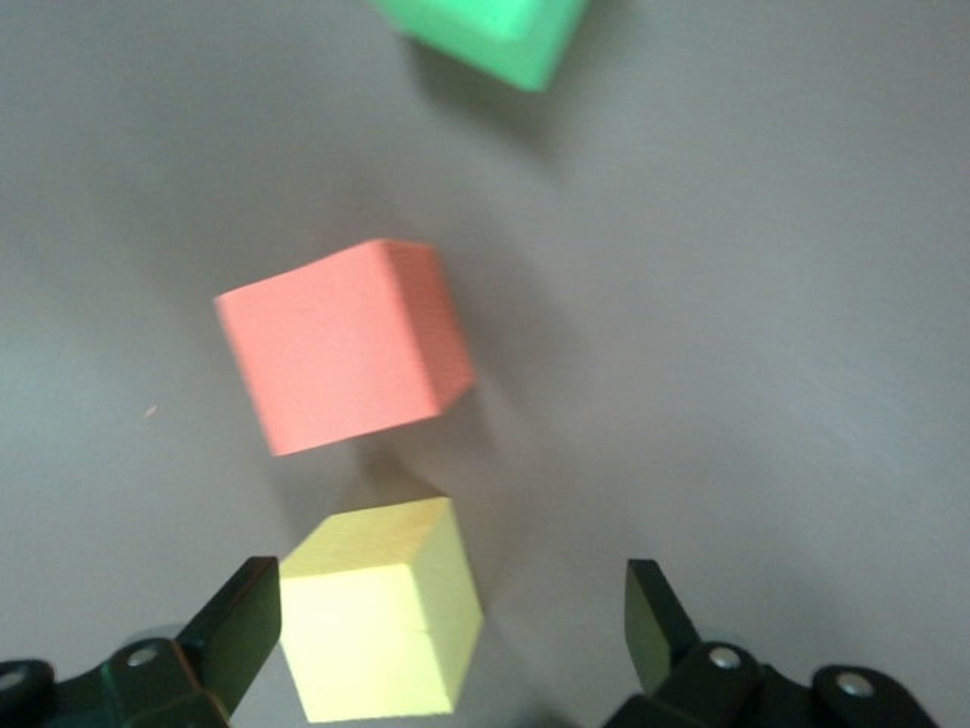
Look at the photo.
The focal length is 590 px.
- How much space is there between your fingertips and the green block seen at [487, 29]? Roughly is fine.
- ~16cm
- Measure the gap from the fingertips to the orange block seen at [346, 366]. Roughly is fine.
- ~8cm
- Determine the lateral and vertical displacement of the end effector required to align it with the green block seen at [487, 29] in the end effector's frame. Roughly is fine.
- right 1cm; up 16cm
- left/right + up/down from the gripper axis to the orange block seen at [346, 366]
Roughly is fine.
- left 4cm; up 6cm
